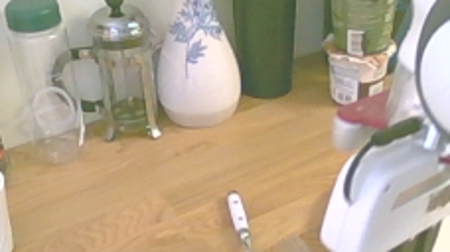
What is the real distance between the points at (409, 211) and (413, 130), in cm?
5.9
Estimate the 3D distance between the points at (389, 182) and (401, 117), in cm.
5.1
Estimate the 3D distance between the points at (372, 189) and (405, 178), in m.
0.031
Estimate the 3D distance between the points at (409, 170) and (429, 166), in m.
0.024
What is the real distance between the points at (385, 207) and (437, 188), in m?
0.065
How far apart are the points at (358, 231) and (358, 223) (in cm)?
0.5
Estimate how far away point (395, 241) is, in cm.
54.8
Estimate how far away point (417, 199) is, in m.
0.543
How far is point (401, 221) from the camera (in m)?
0.541
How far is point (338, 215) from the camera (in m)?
0.515
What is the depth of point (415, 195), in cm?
54.3
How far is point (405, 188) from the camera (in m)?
0.526
